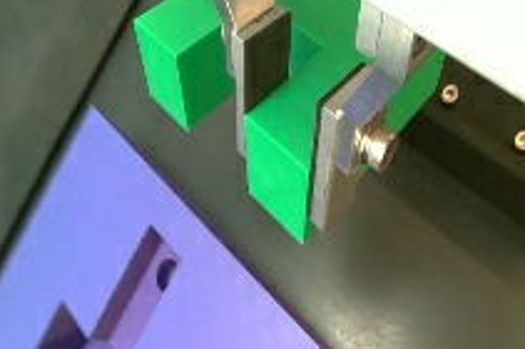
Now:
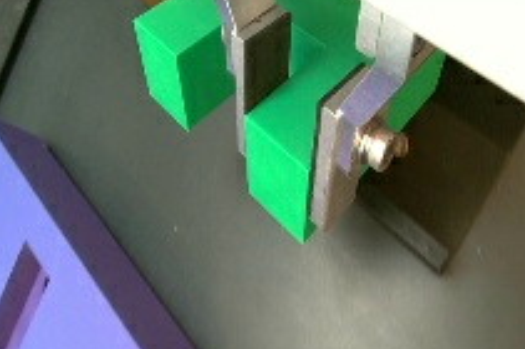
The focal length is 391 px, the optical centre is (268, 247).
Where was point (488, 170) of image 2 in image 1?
out of view
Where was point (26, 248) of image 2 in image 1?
[149, 232]
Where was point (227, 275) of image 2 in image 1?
[349, 262]
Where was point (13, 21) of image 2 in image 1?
[106, 33]
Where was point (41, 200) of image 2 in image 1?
[167, 185]
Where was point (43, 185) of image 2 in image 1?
[160, 175]
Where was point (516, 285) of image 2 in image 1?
out of view
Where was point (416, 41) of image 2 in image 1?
on the gripper
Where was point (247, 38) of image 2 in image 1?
moved
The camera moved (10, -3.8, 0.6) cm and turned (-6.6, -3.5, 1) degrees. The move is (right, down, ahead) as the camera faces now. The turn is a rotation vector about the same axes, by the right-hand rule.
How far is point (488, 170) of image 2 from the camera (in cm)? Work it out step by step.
In image 1: out of view, so can't triangulate
Depth ≈ 19.8 cm
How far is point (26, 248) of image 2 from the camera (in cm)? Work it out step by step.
In image 1: (149, 232)
Lens distortion: small
Corrected for the turn = (149, 232) rotated by (6.6, 3.5, -1) degrees = (173, 189)
Parallax in x = 173 - 26 = 147 px
Pixels from centre = 173 - 268 = -95 px
Depth = (focal length * move right - pixels from centre * move ahead) / parallax = (391 * 10 - (-95) * 0.6) / 147 = (3910 - (-57)) / 147 = 3967 / 147 = 27.0 cm
